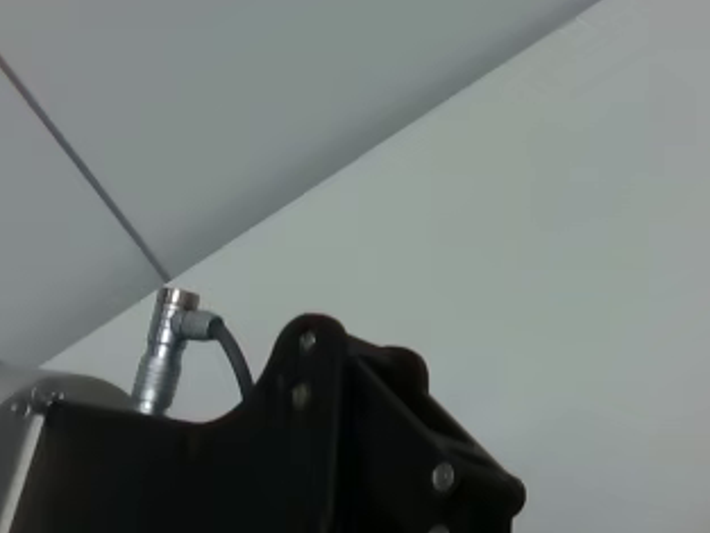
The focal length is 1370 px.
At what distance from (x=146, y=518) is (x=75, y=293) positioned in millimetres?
559

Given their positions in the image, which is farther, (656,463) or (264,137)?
(264,137)

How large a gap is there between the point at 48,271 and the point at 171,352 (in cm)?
53.5

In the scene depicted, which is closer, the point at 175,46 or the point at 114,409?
the point at 114,409

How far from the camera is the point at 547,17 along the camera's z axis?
2.463 ft

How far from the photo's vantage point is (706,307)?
1.736 ft

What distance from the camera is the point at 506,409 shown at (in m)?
0.540

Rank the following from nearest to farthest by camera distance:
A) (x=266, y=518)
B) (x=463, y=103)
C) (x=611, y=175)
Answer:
(x=266, y=518)
(x=611, y=175)
(x=463, y=103)

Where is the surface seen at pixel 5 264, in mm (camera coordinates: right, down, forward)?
(-181, -1, 718)

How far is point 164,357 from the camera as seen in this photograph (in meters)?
0.210

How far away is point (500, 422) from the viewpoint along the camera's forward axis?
0.537m

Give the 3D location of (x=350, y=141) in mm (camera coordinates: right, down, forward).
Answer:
(-3, -69, 751)

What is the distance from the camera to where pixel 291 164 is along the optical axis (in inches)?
29.36

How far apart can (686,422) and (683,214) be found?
0.118 meters

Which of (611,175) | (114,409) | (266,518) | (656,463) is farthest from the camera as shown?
(611,175)

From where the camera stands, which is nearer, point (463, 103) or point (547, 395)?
point (547, 395)

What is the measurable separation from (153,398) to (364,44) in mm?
533

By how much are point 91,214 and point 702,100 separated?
1.032 feet

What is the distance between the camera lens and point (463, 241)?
63.7 centimetres

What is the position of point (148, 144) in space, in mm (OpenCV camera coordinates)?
(-107, -64, 711)

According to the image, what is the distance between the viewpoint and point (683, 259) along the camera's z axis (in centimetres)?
55.7

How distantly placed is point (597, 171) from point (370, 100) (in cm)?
16.2

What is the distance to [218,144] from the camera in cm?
72.5
